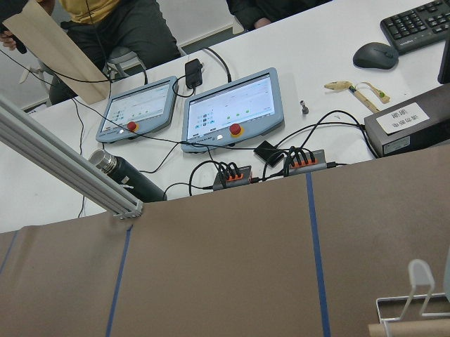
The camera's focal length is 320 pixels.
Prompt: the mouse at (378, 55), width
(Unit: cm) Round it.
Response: about 7 cm

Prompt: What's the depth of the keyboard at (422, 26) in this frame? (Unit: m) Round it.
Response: about 0.80 m

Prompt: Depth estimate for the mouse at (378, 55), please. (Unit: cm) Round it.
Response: about 79 cm

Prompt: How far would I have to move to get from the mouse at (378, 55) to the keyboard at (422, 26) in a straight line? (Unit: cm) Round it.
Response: about 14 cm

